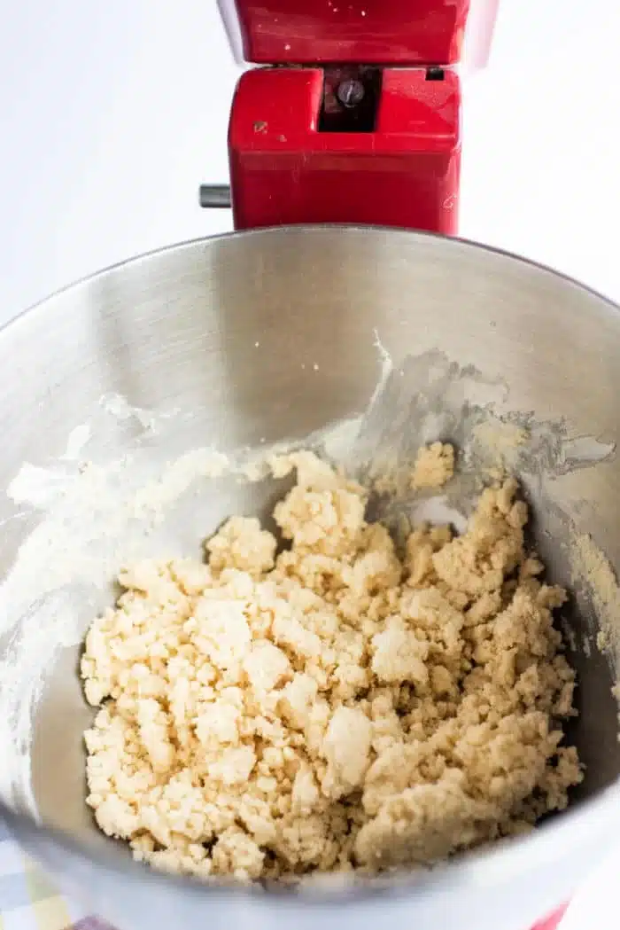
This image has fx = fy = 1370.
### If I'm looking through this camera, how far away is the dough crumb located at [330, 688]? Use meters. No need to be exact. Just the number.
0.53

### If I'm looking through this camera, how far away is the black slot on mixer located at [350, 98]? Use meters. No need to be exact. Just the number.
0.53

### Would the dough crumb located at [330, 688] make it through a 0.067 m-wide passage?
no

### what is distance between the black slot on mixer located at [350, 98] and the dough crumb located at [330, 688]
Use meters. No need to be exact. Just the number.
0.23

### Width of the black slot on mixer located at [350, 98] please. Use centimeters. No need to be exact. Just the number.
3

